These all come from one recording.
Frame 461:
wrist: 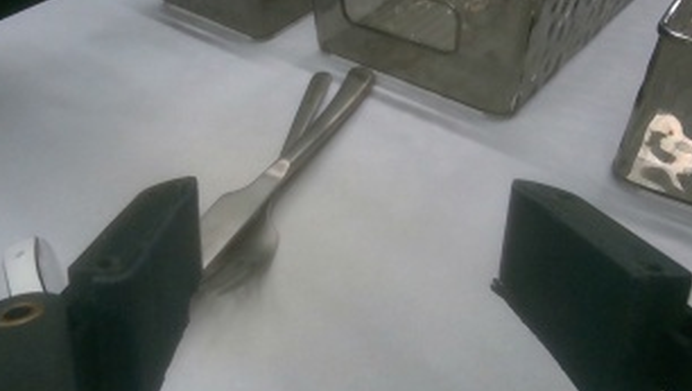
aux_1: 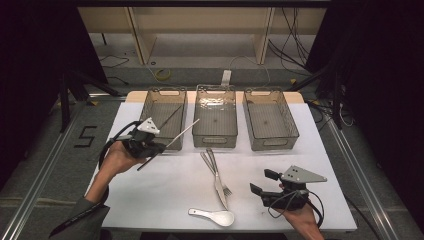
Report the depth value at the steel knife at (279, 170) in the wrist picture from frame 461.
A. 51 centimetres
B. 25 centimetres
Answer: B
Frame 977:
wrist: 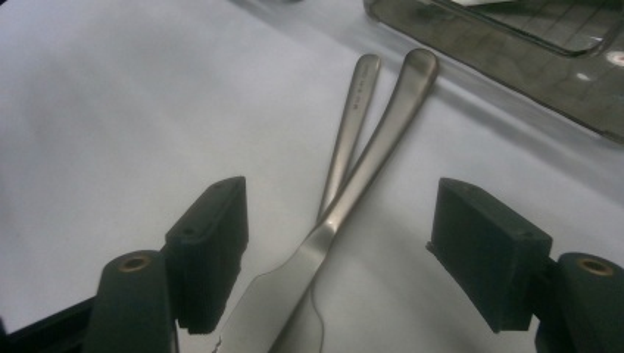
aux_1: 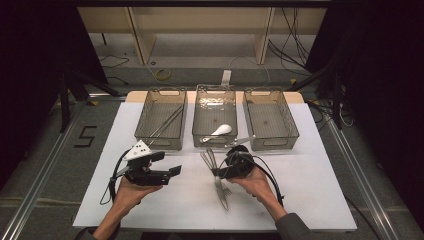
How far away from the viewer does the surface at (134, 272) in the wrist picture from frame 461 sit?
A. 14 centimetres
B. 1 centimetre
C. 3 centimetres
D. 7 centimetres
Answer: D
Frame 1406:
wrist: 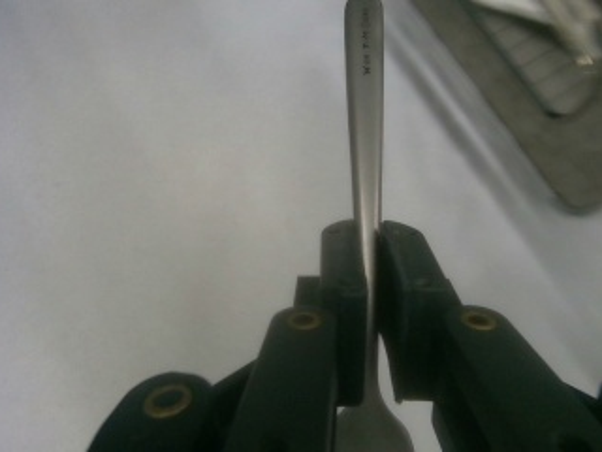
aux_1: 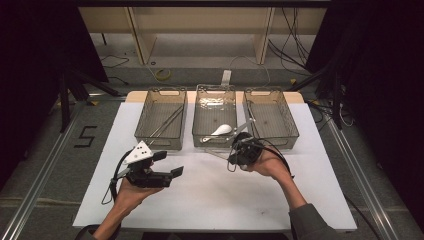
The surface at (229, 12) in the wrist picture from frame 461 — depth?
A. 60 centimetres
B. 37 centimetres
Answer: B
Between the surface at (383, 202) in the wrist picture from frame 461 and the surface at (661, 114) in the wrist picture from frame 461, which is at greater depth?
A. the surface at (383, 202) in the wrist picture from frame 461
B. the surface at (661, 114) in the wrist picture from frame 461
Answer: A
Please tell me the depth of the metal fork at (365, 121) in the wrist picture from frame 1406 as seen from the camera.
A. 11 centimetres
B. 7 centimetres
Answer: A
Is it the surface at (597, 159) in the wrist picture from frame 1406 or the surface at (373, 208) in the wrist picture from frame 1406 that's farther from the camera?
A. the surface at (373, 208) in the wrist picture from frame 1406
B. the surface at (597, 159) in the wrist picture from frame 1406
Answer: B
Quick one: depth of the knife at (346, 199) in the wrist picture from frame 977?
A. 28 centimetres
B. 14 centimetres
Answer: B
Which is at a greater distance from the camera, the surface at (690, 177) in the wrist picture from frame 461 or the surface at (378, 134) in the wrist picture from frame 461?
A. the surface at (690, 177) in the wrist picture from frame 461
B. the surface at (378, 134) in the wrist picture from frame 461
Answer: B
